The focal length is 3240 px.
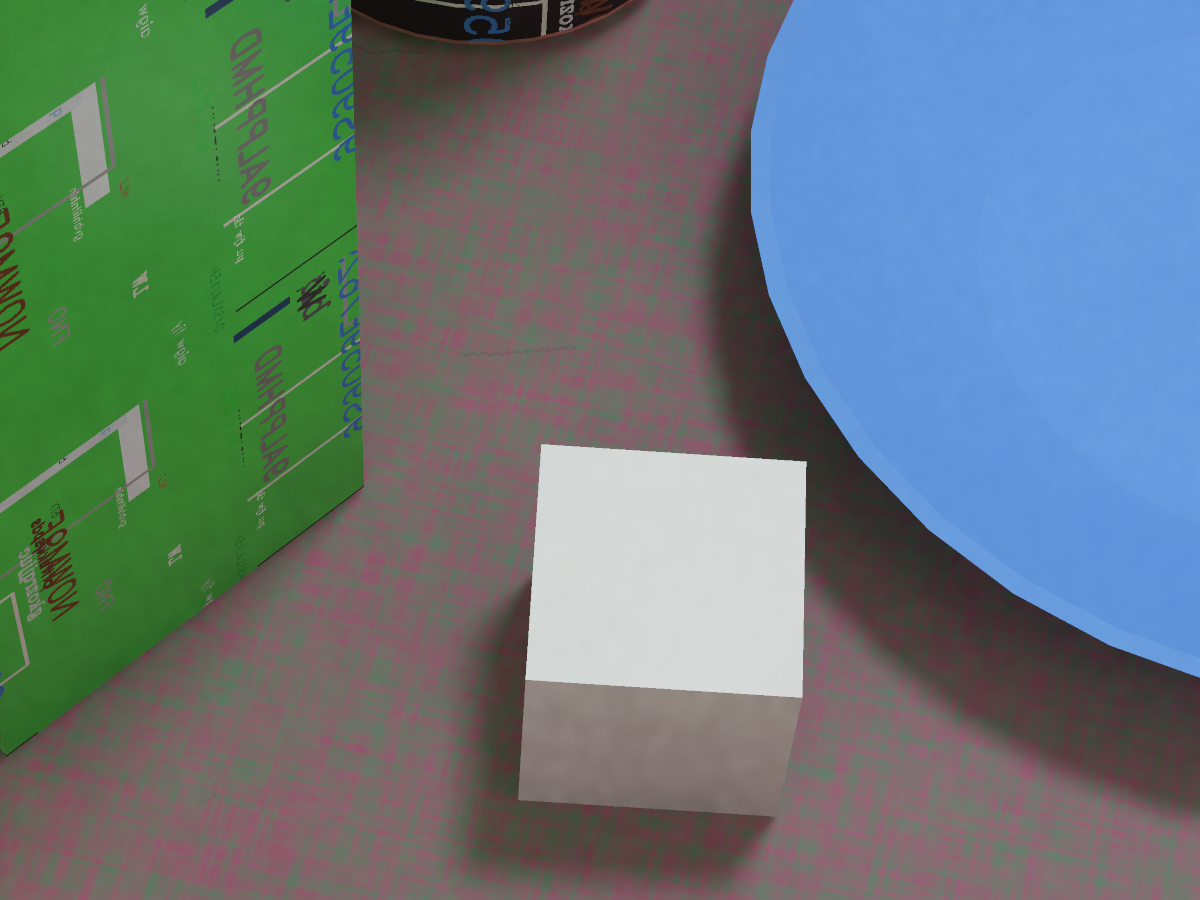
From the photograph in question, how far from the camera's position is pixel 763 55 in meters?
0.53

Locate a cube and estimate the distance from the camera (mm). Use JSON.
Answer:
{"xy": [664, 630], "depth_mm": 433}

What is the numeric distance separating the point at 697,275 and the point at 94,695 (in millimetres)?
117

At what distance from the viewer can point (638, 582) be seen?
0.44 metres

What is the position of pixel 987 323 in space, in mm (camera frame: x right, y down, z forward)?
(60, -20, 502)

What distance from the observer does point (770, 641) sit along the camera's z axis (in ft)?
1.42

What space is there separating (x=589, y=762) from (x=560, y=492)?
3.8 centimetres

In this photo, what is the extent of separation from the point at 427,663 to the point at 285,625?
0.071 ft

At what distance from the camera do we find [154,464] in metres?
0.43

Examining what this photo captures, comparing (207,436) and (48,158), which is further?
(207,436)

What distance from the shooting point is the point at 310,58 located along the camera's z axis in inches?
15.37

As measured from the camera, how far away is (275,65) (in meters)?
0.39

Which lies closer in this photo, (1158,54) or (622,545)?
(622,545)

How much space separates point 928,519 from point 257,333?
0.10 m

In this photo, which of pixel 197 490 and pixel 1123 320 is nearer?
pixel 197 490

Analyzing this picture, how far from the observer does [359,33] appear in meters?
0.53

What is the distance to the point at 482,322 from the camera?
0.50 m

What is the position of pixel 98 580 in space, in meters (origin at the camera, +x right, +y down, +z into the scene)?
(-0.069, 0.018, 0.442)
